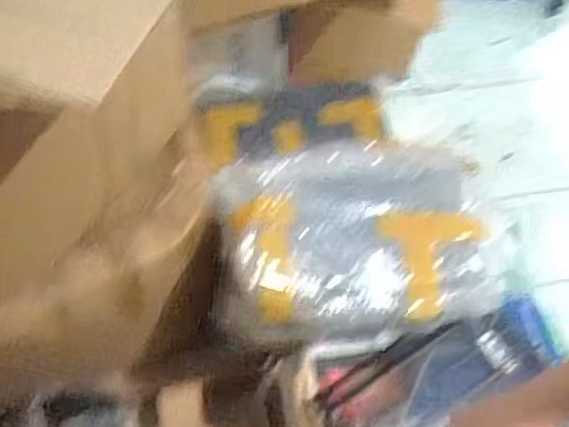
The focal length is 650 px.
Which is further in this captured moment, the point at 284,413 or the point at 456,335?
the point at 284,413

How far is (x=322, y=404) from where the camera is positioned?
1057 millimetres

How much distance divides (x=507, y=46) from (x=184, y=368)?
163.4 cm

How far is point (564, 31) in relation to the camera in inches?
85.21

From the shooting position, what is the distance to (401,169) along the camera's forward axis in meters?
1.120

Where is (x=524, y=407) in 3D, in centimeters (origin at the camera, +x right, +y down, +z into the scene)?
(20.8, 16.8, 57.8)

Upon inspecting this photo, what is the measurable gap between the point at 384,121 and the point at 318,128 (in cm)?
15.3

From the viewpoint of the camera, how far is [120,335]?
3.545 feet

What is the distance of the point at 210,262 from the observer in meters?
1.103

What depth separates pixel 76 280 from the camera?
0.945 m

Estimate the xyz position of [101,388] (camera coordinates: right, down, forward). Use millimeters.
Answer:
(-375, 358, 1318)

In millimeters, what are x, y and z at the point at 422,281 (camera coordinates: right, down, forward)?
(209, 103, 1000)

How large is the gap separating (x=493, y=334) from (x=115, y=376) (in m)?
0.743

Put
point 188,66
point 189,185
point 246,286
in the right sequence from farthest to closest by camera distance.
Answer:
point 188,66 → point 189,185 → point 246,286

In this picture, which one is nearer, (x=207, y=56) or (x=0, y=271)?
(x=0, y=271)

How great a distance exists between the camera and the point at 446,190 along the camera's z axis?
3.687ft

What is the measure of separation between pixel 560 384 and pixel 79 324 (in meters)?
0.708

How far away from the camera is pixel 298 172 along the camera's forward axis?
3.490 feet

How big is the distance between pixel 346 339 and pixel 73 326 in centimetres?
44.8

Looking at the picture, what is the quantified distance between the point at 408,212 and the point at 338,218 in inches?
4.78

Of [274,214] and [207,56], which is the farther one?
[207,56]

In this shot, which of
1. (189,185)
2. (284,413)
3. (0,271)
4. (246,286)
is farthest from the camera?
(284,413)

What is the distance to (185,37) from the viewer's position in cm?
116.1
